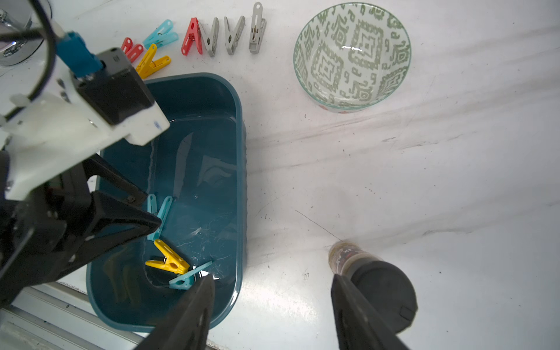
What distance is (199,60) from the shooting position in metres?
0.303

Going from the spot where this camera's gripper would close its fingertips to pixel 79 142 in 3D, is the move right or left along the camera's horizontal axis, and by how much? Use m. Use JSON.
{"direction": "left", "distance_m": 0.114}

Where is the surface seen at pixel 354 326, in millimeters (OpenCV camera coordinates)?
(30, 53, 73)

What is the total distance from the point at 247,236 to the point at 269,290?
0.063 metres

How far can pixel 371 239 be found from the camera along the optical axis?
22.7cm

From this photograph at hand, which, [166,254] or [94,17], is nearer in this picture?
[166,254]

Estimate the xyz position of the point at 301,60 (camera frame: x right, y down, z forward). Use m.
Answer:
(0.033, -0.125, 0.229)

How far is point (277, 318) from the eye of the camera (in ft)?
0.743

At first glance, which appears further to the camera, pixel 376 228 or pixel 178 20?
pixel 178 20

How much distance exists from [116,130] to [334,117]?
0.748ft

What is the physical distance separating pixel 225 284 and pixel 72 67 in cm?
22.5

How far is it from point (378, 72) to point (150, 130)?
25.0 cm

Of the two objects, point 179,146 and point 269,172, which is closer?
point 269,172

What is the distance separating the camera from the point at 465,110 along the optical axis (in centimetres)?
23.7

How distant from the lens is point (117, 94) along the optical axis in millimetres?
114

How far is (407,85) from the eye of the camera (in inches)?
9.90

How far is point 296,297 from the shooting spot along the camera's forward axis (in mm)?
228

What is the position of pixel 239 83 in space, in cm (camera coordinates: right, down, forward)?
(-4.9, -12.4, 28.6)

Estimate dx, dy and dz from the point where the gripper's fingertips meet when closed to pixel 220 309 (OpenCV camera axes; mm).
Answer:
(-51, 69, 92)

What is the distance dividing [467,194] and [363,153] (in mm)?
118

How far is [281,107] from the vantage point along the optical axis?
0.271 m

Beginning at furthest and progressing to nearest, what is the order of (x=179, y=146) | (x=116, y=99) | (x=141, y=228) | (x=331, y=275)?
(x=179, y=146), (x=331, y=275), (x=141, y=228), (x=116, y=99)

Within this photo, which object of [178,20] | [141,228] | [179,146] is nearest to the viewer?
[141,228]

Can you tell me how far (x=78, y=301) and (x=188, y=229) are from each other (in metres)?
0.177

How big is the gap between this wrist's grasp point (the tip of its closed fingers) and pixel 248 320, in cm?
17.6

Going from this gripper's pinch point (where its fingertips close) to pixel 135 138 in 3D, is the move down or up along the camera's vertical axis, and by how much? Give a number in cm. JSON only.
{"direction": "up", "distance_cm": 7.3}

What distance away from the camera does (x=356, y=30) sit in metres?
0.234
